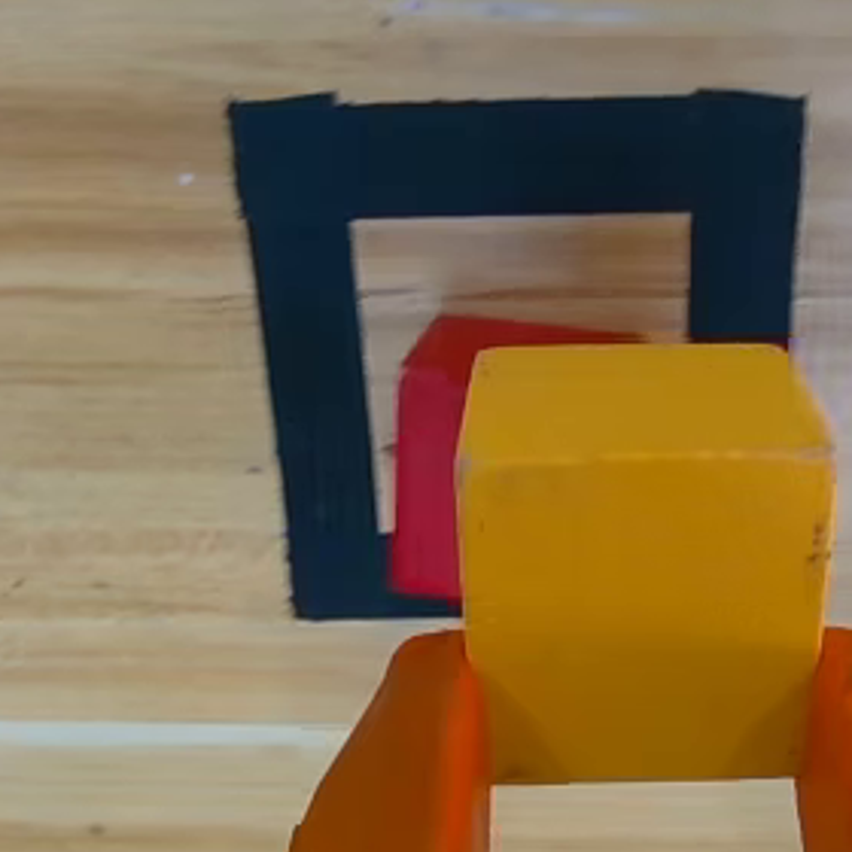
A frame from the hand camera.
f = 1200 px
Query: Does the yellow cube stretch wider than 4 in? True or false?
Result: False.
Query: How far does the camera sit from the yellow cube? Answer in a sentence.
Result: The camera is 4.9 in from the yellow cube.
